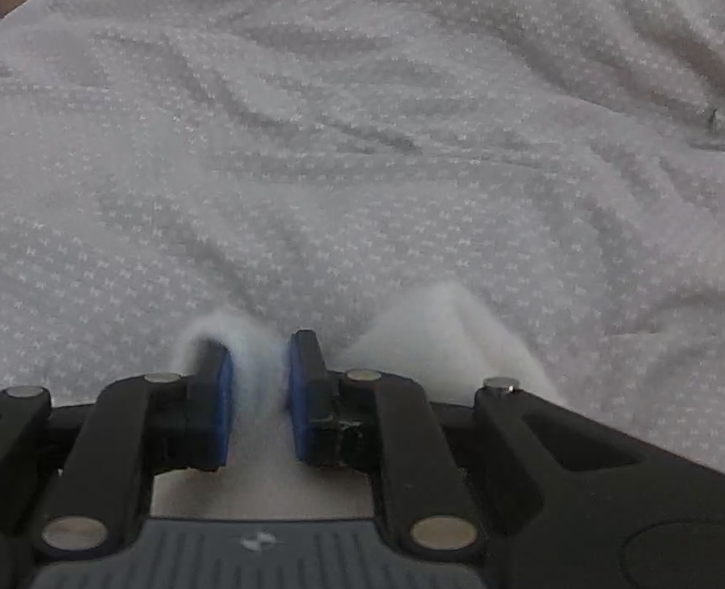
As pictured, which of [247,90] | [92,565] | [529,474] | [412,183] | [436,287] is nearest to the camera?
[92,565]

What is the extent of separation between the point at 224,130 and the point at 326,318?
4.08 inches

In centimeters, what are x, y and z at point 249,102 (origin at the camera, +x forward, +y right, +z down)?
(24.9, -4.6, -7.9)

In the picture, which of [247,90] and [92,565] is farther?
[247,90]

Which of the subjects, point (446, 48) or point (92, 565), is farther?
point (446, 48)

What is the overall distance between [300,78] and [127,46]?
9.0 cm

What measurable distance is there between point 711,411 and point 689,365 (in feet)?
0.055

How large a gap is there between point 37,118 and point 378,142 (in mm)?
147

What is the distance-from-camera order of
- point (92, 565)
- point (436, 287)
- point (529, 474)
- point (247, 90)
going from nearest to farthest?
1. point (92, 565)
2. point (529, 474)
3. point (436, 287)
4. point (247, 90)

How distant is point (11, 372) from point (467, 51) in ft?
0.753

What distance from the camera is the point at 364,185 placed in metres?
0.219

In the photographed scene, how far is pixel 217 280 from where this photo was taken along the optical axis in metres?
0.190

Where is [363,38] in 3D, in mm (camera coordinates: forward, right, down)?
(275, 3, -117)

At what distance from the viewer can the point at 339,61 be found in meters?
0.271

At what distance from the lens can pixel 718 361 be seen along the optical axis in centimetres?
18.3

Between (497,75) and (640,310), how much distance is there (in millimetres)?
126

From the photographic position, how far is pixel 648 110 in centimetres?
25.7

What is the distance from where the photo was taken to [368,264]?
0.634 feet

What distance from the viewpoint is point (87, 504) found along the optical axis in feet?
0.215

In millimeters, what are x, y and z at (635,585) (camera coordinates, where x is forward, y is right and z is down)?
(56, 29, 31)

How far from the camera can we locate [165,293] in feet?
0.606

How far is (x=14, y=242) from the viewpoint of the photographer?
0.192 meters
